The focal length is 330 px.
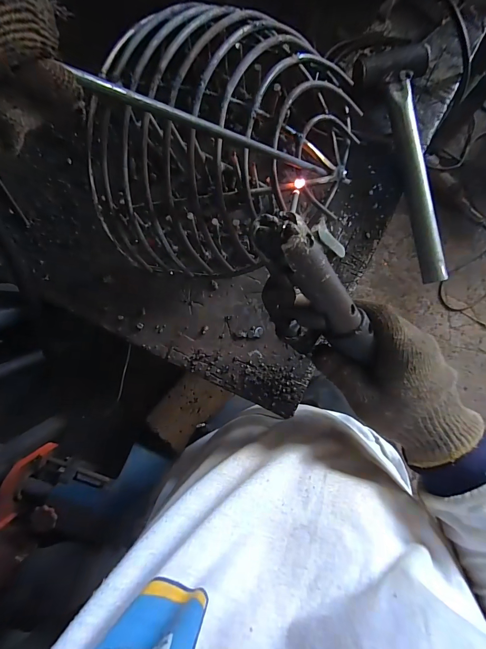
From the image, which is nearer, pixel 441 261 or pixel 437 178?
pixel 441 261

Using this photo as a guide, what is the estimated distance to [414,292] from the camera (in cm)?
124.7

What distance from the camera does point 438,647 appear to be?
0.535 ft

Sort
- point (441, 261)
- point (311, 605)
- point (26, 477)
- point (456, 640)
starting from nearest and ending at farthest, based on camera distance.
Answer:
point (456, 640), point (311, 605), point (441, 261), point (26, 477)

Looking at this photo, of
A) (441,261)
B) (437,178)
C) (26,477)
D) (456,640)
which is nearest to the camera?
(456,640)

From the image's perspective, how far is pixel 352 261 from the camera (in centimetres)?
36.4

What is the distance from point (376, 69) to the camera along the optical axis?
0.336m

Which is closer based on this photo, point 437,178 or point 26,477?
point 26,477

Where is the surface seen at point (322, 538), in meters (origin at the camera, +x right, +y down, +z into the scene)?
(0.058, 0.156, 0.239)

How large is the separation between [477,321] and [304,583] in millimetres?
1355

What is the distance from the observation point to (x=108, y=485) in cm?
95.5

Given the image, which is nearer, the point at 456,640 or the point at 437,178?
the point at 456,640

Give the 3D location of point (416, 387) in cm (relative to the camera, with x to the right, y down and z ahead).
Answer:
(13.5, 4.9, 25.4)

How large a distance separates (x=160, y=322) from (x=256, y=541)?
23.1 centimetres

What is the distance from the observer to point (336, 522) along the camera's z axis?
24.9cm

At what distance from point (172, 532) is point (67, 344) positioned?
43.57 inches

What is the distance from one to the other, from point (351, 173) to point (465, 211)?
1.085m

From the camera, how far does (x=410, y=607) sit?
0.183m

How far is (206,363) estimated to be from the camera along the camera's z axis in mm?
367

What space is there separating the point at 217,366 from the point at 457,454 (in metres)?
0.231

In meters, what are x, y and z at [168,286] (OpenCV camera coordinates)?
(-0.083, -0.043, 0.367)

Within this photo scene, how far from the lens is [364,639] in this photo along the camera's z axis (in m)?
0.168

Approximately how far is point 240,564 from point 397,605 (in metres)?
0.093
